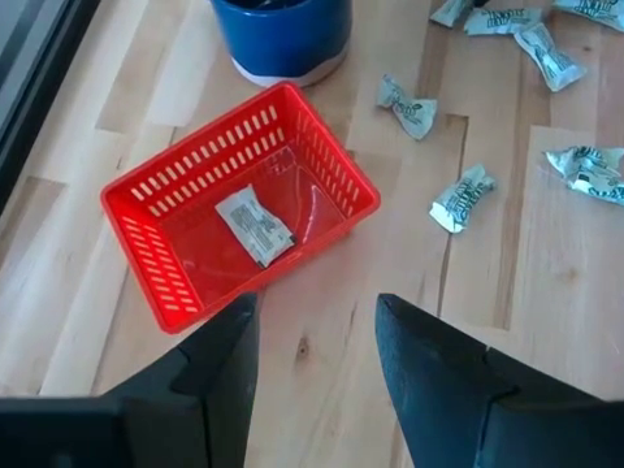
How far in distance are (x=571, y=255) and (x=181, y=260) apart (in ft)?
0.889

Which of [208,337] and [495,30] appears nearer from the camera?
[208,337]

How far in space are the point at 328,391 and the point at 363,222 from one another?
120 mm

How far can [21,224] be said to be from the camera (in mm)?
333

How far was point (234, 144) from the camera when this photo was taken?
0.303 m

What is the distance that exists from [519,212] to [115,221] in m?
0.274

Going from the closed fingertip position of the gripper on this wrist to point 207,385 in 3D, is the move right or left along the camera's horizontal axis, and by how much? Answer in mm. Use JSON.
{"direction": "left", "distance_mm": 17}

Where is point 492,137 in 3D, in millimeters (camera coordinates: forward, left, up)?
(323, -133, 72)

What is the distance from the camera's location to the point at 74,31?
1.250 feet

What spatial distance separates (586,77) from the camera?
0.332m

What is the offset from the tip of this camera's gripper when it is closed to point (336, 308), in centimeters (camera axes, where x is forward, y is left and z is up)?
(18.2, -1.4, -3.1)

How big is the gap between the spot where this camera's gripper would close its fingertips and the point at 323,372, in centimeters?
18.5

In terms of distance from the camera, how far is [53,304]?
0.308 m

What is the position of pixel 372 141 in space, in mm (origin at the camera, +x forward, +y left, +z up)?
(331, -46, 72)

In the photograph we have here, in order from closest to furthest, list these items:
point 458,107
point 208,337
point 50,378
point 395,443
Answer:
point 208,337 → point 395,443 → point 50,378 → point 458,107

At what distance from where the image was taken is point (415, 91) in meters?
0.341

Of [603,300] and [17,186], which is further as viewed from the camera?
[17,186]

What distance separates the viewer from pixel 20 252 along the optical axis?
1.065 feet

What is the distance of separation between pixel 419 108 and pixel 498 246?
11.7 cm

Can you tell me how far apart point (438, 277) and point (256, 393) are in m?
0.146

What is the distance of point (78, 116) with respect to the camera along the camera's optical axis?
36.2 cm

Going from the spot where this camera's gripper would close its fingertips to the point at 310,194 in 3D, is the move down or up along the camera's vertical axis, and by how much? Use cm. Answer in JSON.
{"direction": "up", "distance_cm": 5.0}

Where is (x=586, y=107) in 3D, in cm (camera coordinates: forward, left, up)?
(32.4, -20.2, 9.3)

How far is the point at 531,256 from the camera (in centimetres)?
29.3

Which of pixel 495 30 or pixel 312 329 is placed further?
pixel 495 30

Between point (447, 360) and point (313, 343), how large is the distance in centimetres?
22.2

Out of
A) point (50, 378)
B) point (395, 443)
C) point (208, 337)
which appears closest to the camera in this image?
point (208, 337)
